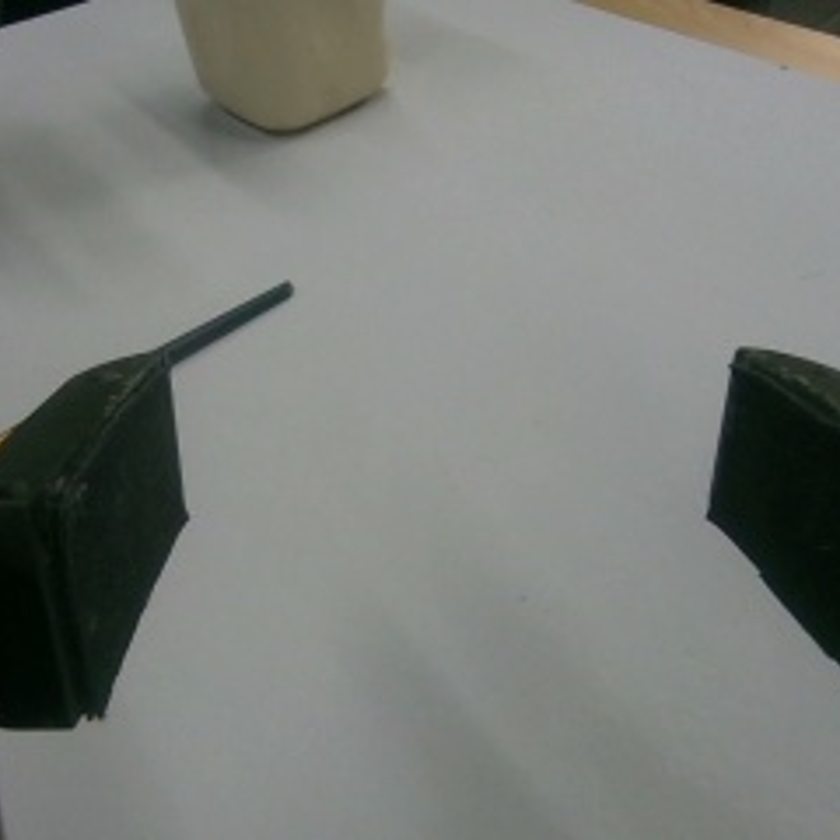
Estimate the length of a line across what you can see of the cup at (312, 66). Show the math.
True size ≈ 9.5 cm
Edges: (194, 66), (386, 66)
Size in pixels = 386 - 194 = 192 px
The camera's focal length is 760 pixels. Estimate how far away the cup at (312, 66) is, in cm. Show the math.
Depth = focal length × true size / size in pixels = 760 × 9.5 / 192 = 37.6 cm
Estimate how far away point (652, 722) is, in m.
0.166
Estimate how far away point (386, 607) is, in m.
0.193
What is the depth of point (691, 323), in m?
0.254
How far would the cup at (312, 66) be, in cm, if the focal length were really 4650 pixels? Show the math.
Depth = focal length × true size / size in pixels = 4650 × 9.5 / 192 = 230.1 cm
